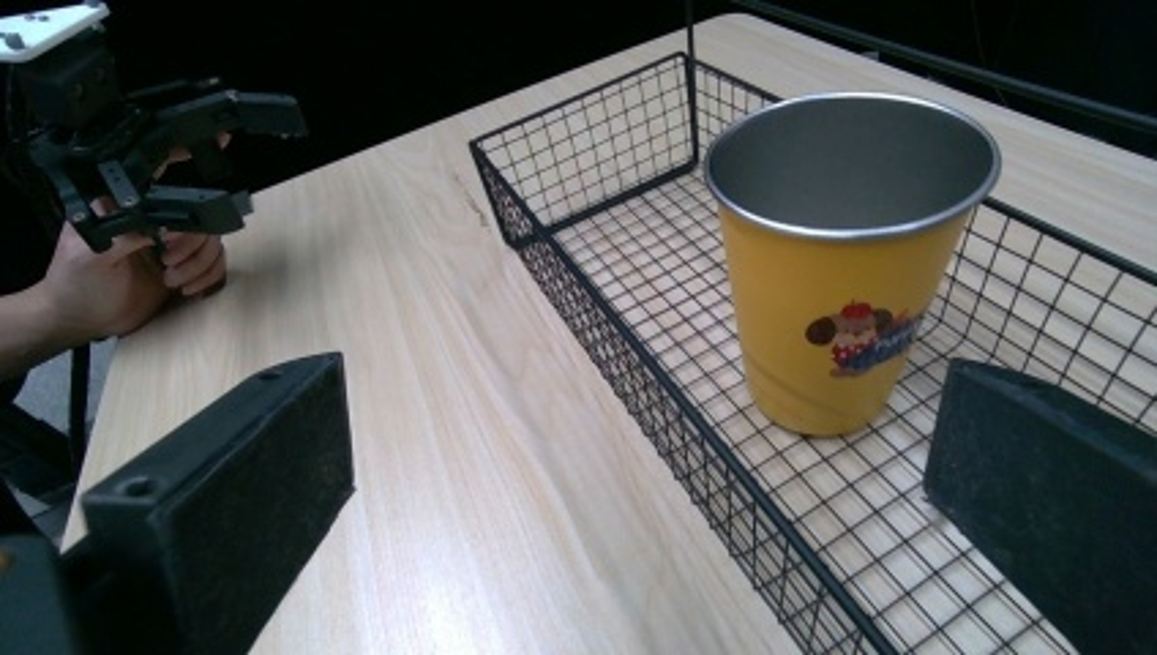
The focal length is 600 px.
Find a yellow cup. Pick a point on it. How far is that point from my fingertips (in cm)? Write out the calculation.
Where the fingertips would meet: at (624, 362), depth ≈ 11.2 cm
Yellow cup: at (852, 176), depth ≈ 22.6 cm
Forward = object depth - fingertip depth = 22.6 - 11.2 = 11.4 cm
Right of the fingertips ≈ 9.6 cm
Down from the fingertips ≈ -6.4 cm
Distance = sqrt(forward^2 + right^2 + down^2) = sqrt(11.4^2 + 9.6^2 + (-6.4)^2) = 16.2 cm
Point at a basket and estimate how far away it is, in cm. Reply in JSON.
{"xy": [874, 579], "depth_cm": 20.3}
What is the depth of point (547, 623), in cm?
21.6
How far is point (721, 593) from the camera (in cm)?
21.1
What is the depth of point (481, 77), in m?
1.01
